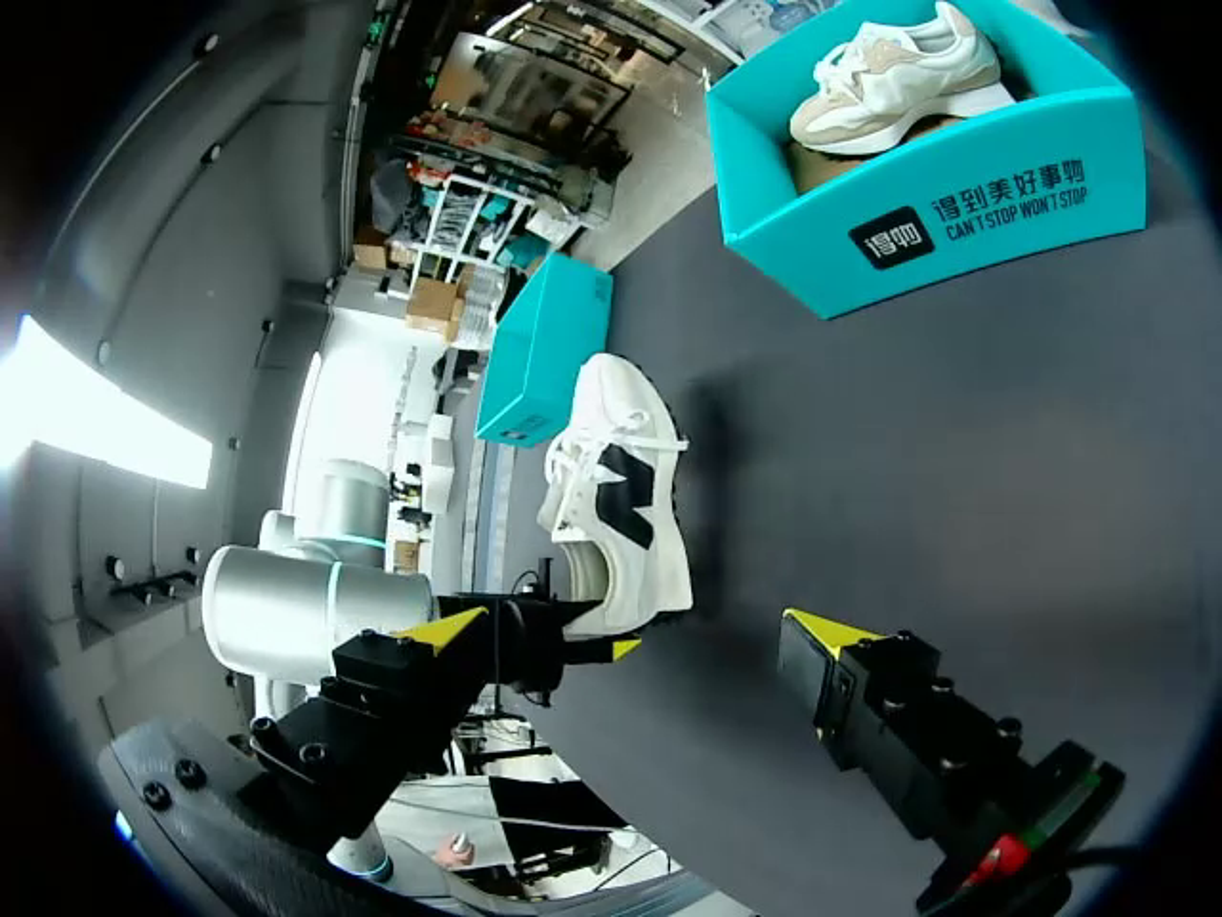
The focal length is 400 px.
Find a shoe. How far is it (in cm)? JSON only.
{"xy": [608, 511], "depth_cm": 35.6}
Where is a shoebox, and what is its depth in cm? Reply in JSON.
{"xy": [884, 205], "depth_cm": 18.2}
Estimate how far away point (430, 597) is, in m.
0.253
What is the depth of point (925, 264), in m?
0.223
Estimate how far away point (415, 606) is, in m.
0.235
